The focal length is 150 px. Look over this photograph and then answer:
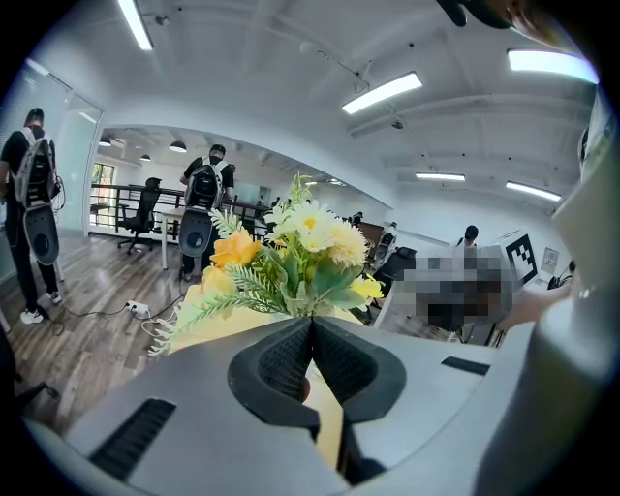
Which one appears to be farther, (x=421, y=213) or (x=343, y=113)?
(x=421, y=213)

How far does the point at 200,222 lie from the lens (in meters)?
1.268

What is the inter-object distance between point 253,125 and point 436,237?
6.121 meters

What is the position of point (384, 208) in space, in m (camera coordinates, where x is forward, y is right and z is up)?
(5.588, 3.052, 1.565)

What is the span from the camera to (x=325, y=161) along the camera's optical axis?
11.442ft

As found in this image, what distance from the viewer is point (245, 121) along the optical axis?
2.302m

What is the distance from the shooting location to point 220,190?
130.1 centimetres

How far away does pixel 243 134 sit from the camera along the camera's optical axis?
7.802 ft

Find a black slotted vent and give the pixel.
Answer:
(137,437)

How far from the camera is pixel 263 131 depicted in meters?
2.544

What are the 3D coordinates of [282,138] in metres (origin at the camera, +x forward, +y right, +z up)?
(2.790, -0.615, 2.411)

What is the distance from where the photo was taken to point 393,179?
504.0 centimetres

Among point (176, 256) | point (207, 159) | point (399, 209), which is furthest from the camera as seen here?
point (399, 209)

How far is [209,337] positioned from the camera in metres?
0.318

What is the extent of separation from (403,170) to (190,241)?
20.165 feet

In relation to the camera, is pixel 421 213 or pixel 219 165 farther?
pixel 421 213

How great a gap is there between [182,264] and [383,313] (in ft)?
8.200

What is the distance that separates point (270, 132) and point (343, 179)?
228.4 cm
